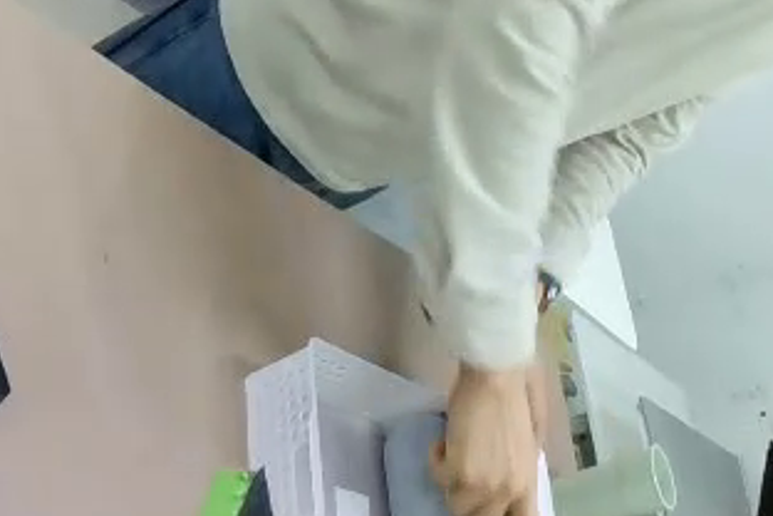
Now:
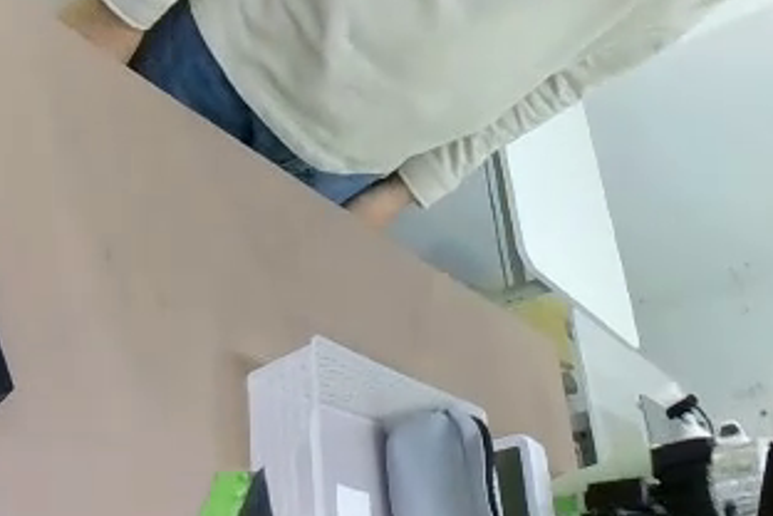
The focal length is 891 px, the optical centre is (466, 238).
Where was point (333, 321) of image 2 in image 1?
[331, 324]
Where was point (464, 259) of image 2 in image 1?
hidden
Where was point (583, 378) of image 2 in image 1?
[582, 380]
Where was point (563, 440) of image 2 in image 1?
[563, 442]
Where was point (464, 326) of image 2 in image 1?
hidden
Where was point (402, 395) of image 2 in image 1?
[400, 398]
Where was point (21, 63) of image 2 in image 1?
[17, 67]
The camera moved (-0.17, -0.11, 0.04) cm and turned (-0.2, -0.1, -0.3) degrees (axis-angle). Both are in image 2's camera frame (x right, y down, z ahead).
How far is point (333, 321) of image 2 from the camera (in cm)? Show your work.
In image 1: (331, 324)
Lens distortion: small
With the camera's turn undone = (331, 324) rotated by (0.2, 0.1, 0.3) degrees = (332, 320)
Parallax in x = 332 - 333 = -1 px, too small to triangulate
Depth by eye ≈ 83.5 cm
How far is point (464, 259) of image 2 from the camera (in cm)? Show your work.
In image 1: hidden, so can't triangulate
Depth by eye ≈ 163.1 cm
